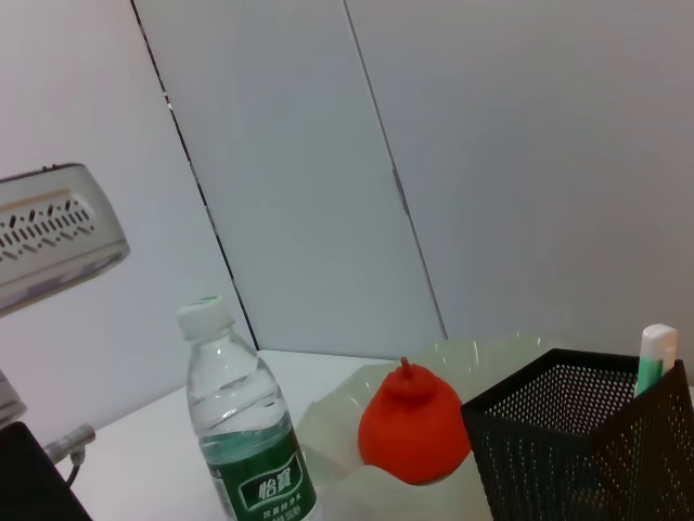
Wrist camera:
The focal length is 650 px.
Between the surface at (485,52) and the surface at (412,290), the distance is 25.9 centimeters.
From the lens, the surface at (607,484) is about 25.8 centimeters away.
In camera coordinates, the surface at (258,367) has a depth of 42.1 centimeters.
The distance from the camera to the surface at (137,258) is 89.7 centimeters.
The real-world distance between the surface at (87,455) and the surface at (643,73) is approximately 68.6 centimeters.
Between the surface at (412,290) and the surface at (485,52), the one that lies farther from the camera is the surface at (412,290).
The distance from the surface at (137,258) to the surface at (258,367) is 53.6 centimeters.
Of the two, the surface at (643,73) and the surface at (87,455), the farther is the surface at (87,455).
